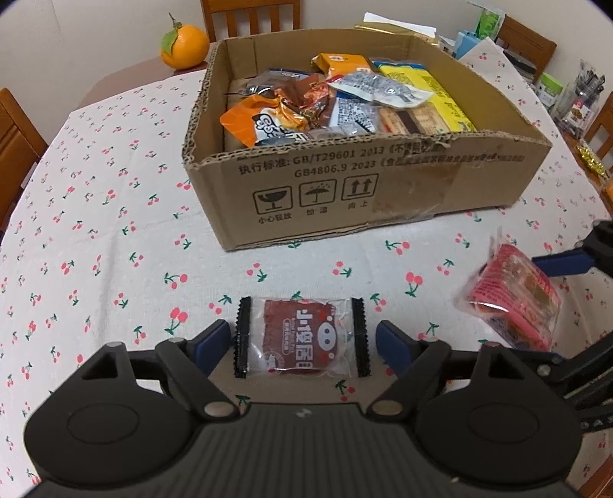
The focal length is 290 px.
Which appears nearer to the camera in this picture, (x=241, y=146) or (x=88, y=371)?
(x=88, y=371)

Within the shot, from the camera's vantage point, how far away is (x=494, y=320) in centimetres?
14.9

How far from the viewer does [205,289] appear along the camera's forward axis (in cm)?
17.1

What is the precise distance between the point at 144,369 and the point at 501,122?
0.30m

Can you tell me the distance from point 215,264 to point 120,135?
0.767 ft

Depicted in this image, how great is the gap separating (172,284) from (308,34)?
307 mm

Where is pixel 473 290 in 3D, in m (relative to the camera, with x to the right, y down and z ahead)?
(0.108, 0.021, 0.157)

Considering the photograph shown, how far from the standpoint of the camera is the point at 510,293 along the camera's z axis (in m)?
0.14

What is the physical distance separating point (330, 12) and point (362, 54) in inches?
36.90

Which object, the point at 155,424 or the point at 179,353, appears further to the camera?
the point at 179,353

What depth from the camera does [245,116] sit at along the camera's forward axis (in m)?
0.19

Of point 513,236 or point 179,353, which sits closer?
point 179,353

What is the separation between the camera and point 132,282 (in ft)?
0.57

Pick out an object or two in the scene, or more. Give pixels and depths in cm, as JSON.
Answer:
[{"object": "open cardboard box", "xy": [345, 184], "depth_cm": 14.9}, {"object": "orange", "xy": [184, 46], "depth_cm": 31.5}, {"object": "dark red snack", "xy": [302, 338], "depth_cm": 14.5}]

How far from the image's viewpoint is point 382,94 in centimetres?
20.3

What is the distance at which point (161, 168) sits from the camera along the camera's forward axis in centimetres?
22.9

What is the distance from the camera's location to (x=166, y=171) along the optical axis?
0.746 ft

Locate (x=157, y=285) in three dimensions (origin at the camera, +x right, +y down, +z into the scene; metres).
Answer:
(-0.097, 0.019, 0.172)
